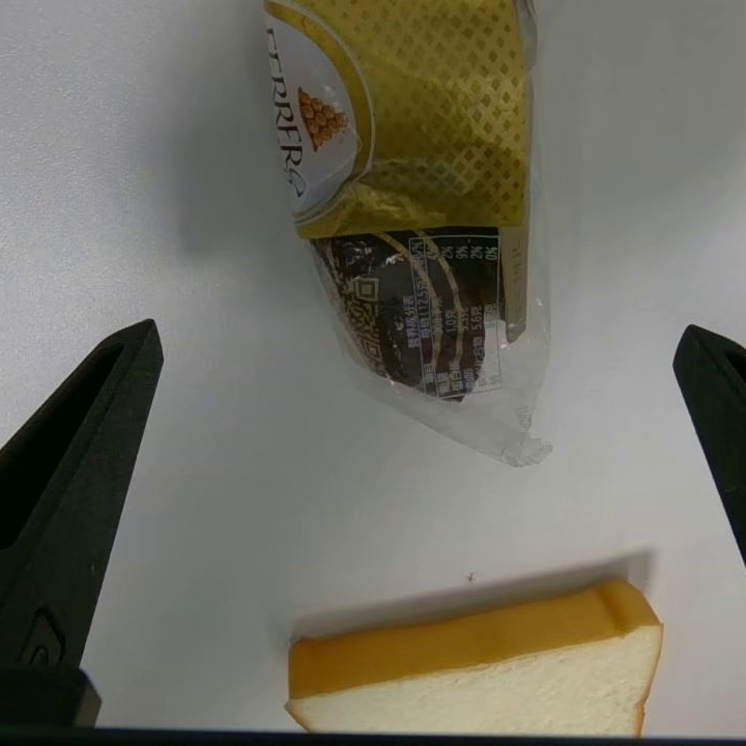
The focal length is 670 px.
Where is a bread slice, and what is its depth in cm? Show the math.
Location: (539, 666)
Edge pixels: (290, 654), (657, 658)
Apparent size = sqrt((657 - 290)**2 + (658 - 654)**2) = 367 px
Real size ~ 11.1 cm
Depth = focal length * real size / apparent size = 670 * 11.1 / 367 = 20.3 cm
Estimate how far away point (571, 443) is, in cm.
18.6
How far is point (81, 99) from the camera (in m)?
0.127
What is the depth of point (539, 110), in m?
0.139
